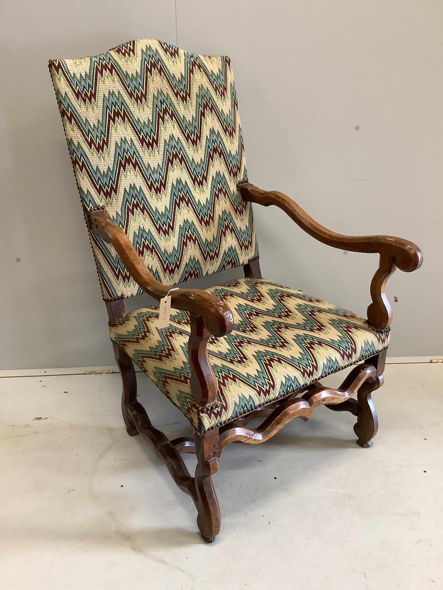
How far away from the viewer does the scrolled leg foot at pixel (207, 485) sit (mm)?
1725

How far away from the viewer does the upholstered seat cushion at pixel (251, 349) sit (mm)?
1773

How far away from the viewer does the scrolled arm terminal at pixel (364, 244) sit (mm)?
1894

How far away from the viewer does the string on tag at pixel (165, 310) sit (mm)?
1582

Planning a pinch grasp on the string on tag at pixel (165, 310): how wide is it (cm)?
2.6

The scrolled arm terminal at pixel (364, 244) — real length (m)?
0.562

